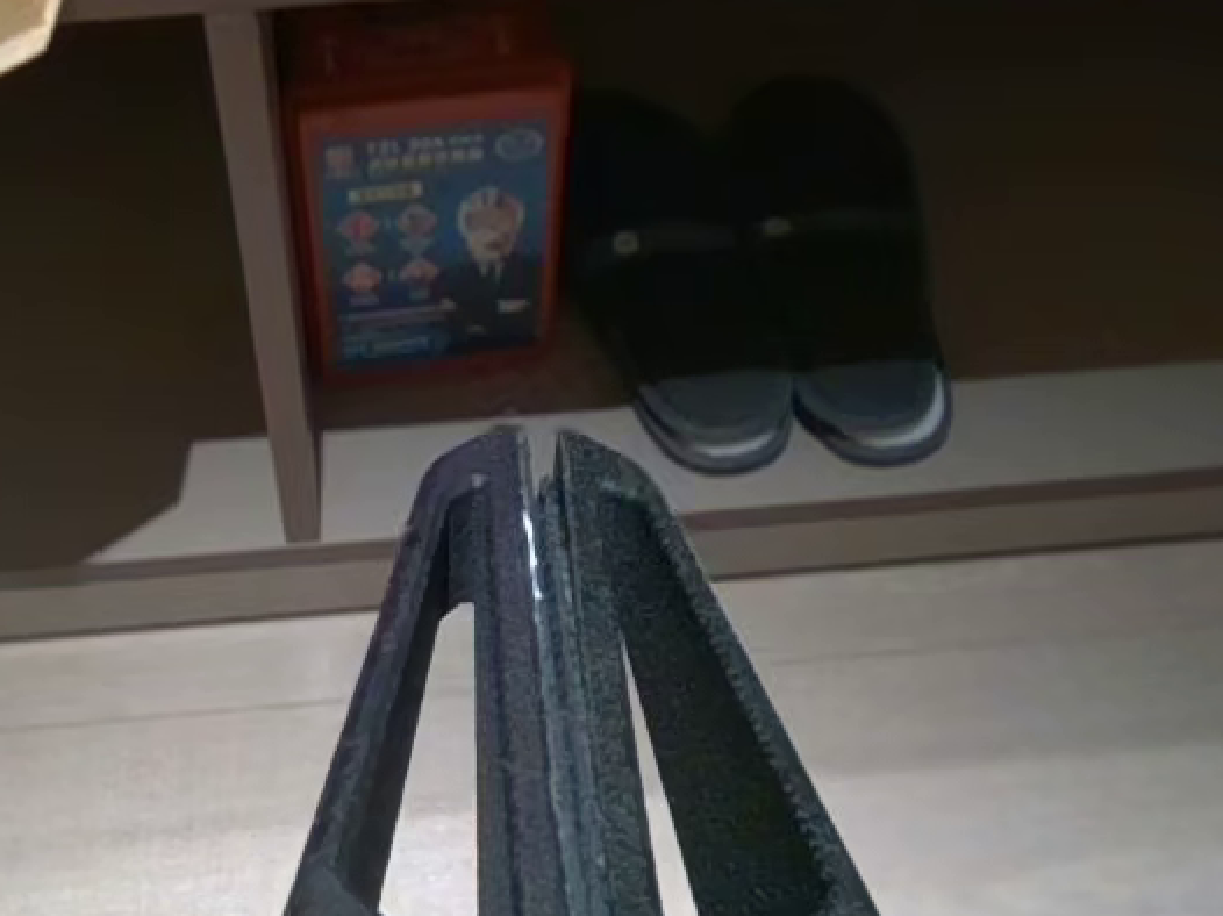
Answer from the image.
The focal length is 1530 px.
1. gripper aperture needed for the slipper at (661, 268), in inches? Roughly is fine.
4 in
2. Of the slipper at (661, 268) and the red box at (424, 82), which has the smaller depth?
the red box
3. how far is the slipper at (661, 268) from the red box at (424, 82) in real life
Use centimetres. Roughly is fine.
20 cm
